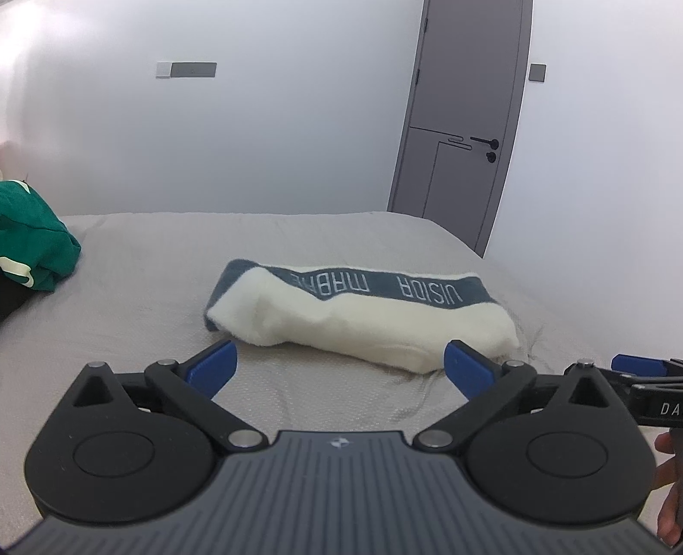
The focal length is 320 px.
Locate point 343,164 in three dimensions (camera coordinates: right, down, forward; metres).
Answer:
(0.011, -0.711, 1.952)

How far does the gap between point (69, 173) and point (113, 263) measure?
1.47 m

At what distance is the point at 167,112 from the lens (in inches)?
55.86

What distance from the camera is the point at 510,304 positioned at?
0.63m

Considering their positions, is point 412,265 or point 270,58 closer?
point 412,265

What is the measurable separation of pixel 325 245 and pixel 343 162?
133.4cm

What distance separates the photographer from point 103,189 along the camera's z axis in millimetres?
1460

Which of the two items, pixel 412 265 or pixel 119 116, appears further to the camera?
pixel 119 116

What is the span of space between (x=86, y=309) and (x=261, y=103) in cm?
156.9

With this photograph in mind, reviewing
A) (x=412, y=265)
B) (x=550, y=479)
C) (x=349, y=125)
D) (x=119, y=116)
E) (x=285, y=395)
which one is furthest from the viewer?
(x=349, y=125)

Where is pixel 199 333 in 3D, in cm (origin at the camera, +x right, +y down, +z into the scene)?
(-20.6, 8.2, 43.4)

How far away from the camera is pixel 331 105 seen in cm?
174.1

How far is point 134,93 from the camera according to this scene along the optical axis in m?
1.28

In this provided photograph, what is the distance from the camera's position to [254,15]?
4.281ft

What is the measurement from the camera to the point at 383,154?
79.68 inches

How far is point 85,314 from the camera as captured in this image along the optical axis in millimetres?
406

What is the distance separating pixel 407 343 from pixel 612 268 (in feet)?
2.35
